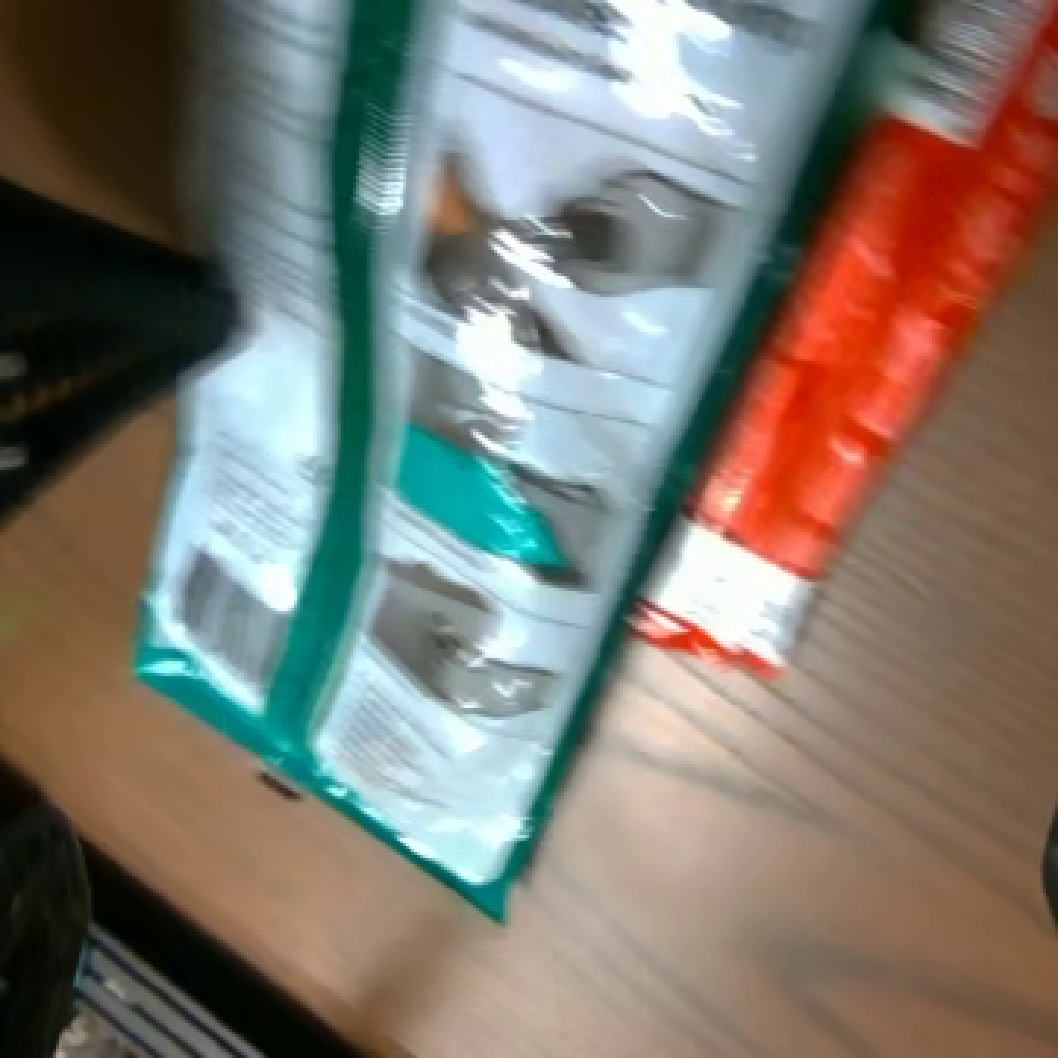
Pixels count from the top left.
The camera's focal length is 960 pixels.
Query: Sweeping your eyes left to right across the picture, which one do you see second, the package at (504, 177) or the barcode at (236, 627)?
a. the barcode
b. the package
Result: b
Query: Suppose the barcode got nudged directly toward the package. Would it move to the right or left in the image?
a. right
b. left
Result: a
